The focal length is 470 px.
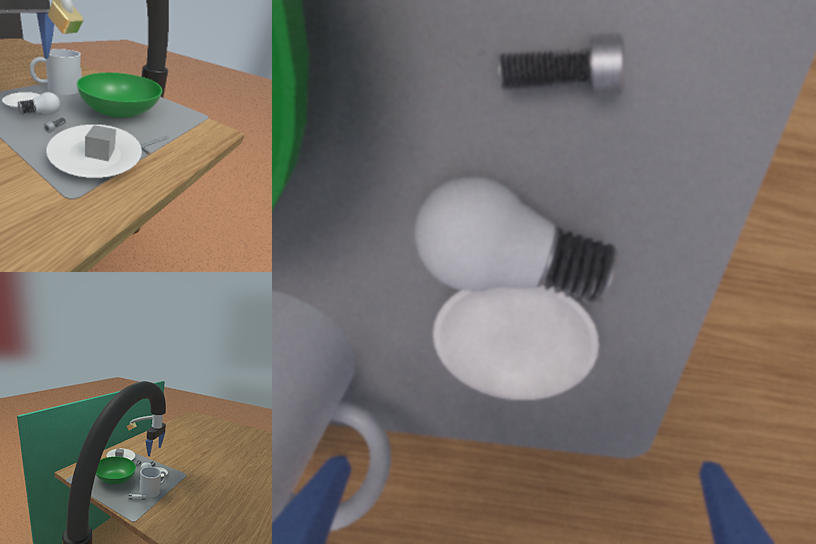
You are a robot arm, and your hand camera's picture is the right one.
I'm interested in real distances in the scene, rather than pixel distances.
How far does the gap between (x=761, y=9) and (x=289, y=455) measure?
0.242 m

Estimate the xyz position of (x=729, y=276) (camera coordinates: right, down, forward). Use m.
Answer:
(0.084, 0.002, 0.214)

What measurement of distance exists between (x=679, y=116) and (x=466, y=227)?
87mm

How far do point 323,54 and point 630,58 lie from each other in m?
0.106

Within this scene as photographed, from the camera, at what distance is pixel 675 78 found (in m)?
0.164

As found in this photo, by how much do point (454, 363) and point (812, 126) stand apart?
185mm

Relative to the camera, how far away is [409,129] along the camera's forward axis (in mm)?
182

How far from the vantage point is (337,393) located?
0.783 ft

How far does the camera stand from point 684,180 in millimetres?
186

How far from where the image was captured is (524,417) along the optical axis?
10.87 inches

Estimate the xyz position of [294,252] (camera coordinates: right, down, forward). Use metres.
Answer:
(-0.113, -0.009, 0.218)

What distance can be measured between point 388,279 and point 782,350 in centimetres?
19.8

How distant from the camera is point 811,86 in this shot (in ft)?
0.540

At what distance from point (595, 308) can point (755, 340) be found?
0.275 ft

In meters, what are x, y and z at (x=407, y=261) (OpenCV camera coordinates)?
(-0.062, -0.005, 0.217)

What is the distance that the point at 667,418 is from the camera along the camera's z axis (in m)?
0.273

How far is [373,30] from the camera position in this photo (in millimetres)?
163

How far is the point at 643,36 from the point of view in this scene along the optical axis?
0.158 meters
